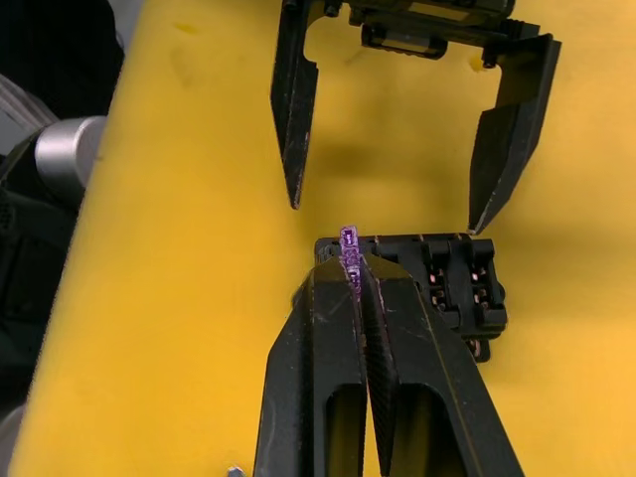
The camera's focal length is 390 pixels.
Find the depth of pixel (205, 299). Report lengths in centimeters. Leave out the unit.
15.4
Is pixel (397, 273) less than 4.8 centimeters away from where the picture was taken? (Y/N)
N
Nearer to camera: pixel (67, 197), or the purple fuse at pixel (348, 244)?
purple fuse at pixel (348, 244)
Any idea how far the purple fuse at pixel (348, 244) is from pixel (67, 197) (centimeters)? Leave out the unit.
33.3
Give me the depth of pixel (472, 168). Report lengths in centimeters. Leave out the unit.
16.2
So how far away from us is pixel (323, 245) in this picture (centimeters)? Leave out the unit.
14.8
